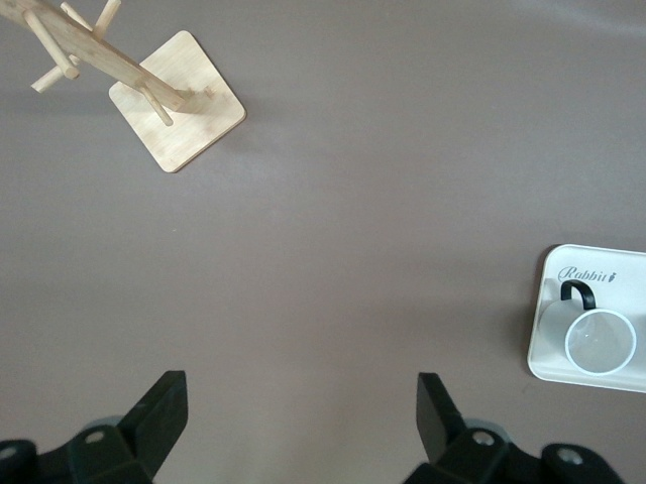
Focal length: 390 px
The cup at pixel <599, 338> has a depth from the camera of 58.3 centimeters.
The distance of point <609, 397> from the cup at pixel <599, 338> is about 12.5 centimeters.
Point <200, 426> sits 66.2 centimeters from the camera.
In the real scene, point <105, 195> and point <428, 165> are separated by 52.0 centimeters, point to point.
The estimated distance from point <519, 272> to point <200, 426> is 58.5 centimeters.
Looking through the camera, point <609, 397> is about 62.7 centimeters away.
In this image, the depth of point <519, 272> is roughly 61.5 centimeters.
